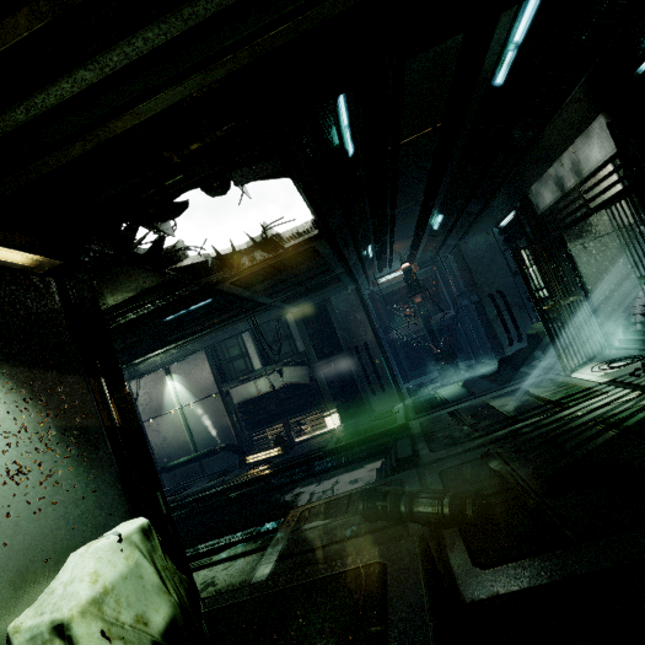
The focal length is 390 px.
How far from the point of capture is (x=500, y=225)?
1243cm

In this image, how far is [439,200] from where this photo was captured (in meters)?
10.2

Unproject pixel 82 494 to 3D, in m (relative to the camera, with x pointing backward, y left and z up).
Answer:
(-2.90, 1.82, -1.31)

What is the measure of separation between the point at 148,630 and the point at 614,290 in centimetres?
1109

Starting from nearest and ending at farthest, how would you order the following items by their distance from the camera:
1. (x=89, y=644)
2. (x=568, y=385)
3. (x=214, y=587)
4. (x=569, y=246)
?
(x=89, y=644), (x=214, y=587), (x=568, y=385), (x=569, y=246)

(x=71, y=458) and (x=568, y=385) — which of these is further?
(x=568, y=385)

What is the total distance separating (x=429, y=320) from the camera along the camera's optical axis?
1545 cm

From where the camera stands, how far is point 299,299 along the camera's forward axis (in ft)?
38.9

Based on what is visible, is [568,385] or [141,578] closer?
[141,578]

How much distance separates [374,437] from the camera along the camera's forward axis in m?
10.2

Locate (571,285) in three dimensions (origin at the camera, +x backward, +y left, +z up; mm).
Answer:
(-9378, -5842, 840)

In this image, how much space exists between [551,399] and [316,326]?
7999 mm

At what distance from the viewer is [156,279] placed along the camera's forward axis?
6037 millimetres

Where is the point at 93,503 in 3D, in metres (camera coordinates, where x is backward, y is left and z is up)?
(-2.96, 1.77, -1.41)

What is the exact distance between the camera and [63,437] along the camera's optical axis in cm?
294

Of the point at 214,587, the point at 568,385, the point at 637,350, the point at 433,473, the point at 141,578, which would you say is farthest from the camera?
the point at 637,350

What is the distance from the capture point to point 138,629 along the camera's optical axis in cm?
203

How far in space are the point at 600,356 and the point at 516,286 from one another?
431 centimetres

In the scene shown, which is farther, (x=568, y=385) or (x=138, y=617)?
(x=568, y=385)

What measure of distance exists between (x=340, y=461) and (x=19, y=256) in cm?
856

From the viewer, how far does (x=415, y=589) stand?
2409 mm

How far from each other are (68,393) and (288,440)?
11.6 m

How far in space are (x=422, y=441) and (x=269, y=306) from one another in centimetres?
572
